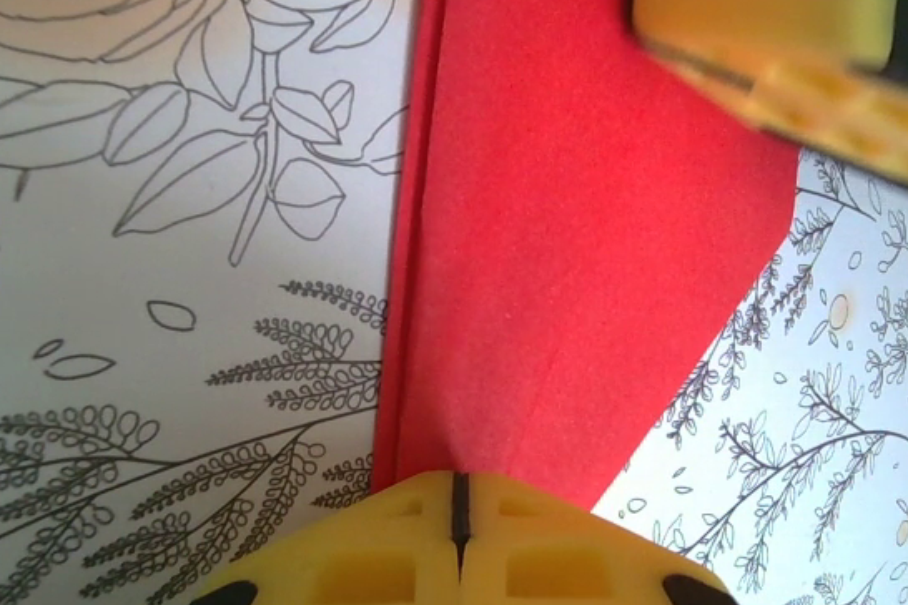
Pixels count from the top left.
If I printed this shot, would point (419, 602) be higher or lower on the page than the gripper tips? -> lower
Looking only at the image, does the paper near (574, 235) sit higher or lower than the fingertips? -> higher
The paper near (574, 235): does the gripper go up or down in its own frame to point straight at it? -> up
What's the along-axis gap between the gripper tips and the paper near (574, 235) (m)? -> 0.025
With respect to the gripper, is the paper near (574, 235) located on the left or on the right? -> right
